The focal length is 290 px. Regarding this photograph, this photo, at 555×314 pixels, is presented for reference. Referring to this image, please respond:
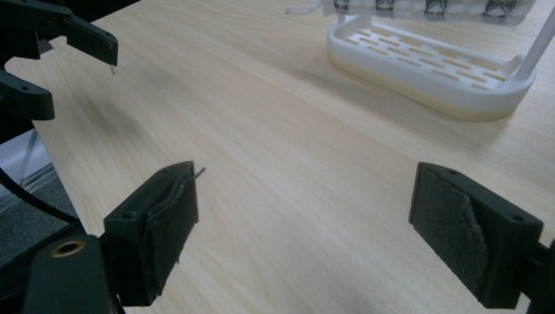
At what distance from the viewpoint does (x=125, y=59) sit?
1.153 ft

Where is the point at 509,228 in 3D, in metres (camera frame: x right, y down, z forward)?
(0.052, 0.016, 0.063)

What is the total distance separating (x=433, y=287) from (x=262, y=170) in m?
0.124

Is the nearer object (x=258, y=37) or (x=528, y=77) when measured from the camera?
(x=528, y=77)

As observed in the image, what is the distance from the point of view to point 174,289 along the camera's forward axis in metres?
0.163

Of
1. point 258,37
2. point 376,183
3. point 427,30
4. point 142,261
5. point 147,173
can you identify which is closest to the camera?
point 142,261

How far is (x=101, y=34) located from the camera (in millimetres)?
223

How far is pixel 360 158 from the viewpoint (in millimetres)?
200

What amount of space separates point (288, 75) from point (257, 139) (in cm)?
8.6

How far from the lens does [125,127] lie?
26.5 cm

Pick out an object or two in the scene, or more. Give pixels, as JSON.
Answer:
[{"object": "rack", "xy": [432, 72]}]

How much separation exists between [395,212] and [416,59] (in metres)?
0.146

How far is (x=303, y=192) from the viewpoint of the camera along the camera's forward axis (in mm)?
190

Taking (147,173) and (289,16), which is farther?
(289,16)

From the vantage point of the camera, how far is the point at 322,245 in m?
0.166

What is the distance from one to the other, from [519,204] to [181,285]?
200 mm

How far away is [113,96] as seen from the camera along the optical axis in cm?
30.4

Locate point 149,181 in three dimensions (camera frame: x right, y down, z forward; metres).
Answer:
(-0.037, 0.007, 0.082)
